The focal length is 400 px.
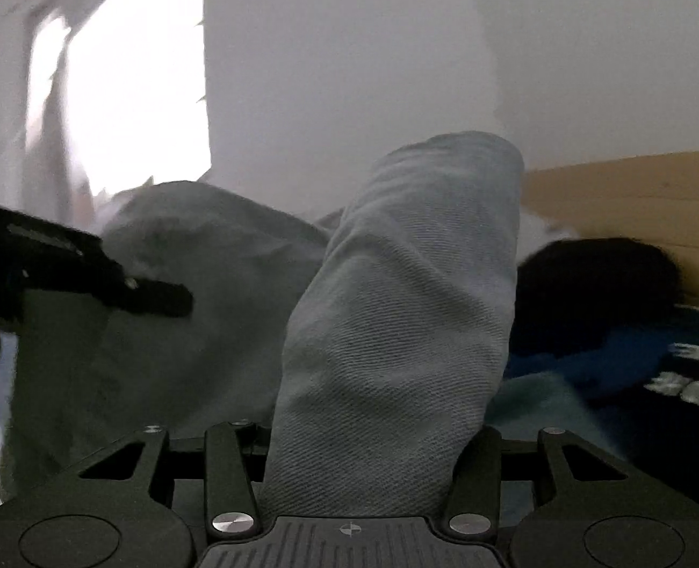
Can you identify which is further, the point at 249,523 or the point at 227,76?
the point at 227,76

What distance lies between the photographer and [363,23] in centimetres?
119.8

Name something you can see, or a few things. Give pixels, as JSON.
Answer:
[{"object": "bright window", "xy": [142, 94]}]

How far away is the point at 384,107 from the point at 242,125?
0.479 metres

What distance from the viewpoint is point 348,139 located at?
1264 millimetres

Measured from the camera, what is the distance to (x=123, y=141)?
1285 mm

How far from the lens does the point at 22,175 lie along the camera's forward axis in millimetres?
1199

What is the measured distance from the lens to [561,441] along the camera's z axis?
0.249 feet

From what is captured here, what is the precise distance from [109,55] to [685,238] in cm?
188.5

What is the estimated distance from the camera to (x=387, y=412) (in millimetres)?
83

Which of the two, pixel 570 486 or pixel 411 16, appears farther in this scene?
pixel 411 16

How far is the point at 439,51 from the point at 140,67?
1.116m

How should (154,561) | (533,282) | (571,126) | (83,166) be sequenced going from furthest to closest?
1. (83,166)
2. (571,126)
3. (533,282)
4. (154,561)

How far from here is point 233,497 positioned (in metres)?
0.062

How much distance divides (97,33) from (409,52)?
1.261 m

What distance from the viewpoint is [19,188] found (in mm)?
1203

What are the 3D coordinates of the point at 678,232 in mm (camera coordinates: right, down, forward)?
(593, -103, 543)

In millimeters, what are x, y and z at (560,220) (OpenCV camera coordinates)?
(543, -172, 931)
